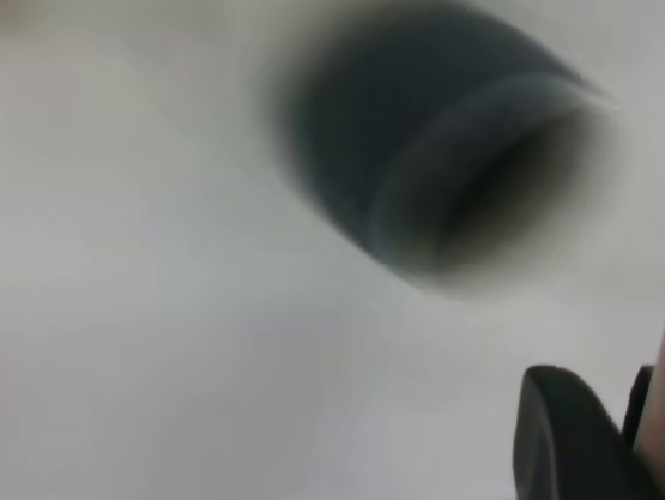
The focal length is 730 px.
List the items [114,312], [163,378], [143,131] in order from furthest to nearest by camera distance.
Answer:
[163,378] → [114,312] → [143,131]

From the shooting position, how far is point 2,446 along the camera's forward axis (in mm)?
332

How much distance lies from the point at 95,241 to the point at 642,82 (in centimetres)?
27.8

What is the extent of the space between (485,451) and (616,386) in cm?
12.1

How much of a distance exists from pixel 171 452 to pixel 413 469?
195 millimetres

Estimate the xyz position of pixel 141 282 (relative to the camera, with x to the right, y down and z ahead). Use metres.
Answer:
(-0.082, 0.014, 0.315)

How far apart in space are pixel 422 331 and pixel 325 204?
4.91 inches

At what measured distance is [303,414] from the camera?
423 mm

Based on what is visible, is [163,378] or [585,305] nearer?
[163,378]

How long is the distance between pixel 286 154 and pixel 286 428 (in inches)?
7.13

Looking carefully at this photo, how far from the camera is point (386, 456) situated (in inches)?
19.26

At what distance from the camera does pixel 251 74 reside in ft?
0.93

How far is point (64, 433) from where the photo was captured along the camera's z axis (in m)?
0.34

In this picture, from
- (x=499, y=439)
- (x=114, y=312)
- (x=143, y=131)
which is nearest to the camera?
(x=143, y=131)

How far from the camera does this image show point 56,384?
0.33 m

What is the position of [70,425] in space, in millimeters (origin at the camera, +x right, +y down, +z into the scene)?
(-123, 82, 343)

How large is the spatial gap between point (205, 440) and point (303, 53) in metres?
0.22

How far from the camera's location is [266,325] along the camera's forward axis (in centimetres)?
36.7

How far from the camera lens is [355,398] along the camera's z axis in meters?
0.44

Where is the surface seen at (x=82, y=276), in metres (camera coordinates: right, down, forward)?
(-0.102, 0.011, 0.299)

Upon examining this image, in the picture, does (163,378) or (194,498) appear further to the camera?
(194,498)

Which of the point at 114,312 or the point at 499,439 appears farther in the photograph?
the point at 499,439

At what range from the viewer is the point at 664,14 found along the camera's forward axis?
358mm
